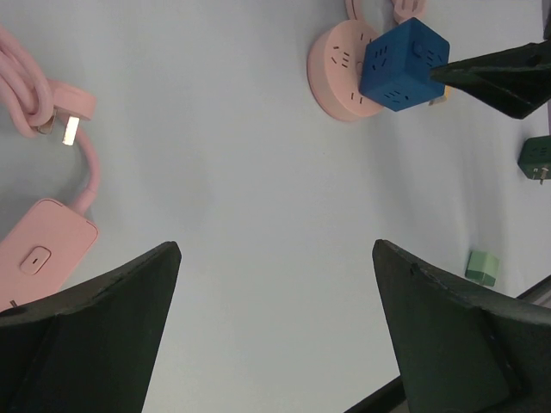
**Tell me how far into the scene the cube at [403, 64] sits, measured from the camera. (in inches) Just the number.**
12.0

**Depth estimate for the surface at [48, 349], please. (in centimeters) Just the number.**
6.6

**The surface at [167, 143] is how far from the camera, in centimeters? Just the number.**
27.9

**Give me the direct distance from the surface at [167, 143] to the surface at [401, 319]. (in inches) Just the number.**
9.1

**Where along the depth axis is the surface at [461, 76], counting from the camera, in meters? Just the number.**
0.270

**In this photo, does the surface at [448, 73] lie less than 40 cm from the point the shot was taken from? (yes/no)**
Yes

